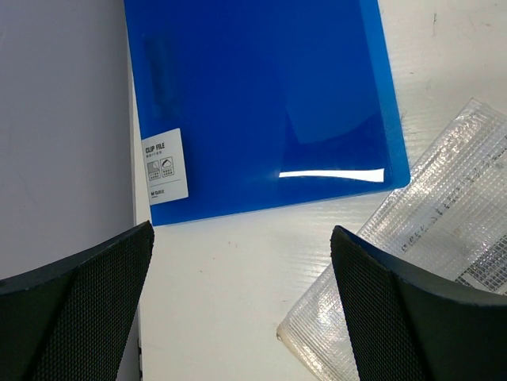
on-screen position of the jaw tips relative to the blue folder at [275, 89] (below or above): below
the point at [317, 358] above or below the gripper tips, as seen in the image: below
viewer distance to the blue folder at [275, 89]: 11 inches
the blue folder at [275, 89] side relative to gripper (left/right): right
